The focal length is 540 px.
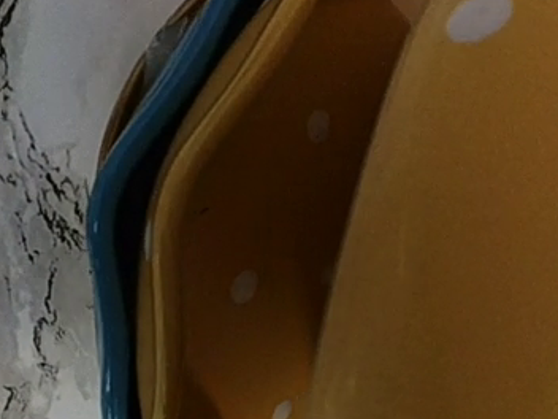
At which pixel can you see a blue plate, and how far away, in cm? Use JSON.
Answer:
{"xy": [114, 319], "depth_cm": 9.2}

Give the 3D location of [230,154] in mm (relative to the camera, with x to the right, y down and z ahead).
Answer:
(-9, -10, 94)

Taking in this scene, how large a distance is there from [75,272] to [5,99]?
0.170ft

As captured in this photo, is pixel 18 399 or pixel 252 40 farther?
pixel 18 399

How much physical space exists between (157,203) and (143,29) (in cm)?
7.9

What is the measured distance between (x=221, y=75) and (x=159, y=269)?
0.033 m

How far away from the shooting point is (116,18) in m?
0.133

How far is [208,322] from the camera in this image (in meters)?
0.102

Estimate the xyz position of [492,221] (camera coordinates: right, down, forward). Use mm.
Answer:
(22, 1, 53)

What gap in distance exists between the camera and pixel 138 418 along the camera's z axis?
0.096 m

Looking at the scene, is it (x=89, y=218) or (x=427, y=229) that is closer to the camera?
(x=427, y=229)

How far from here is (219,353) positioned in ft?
0.350

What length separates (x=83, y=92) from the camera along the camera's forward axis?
0.133 metres

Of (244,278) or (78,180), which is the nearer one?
(244,278)

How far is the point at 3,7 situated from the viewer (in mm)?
114

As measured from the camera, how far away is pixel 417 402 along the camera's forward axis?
5.4 centimetres

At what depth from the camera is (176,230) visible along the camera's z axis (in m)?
0.079

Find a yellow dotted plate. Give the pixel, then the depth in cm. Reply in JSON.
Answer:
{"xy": [509, 334], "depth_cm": 5.0}

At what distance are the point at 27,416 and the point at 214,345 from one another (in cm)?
8.4
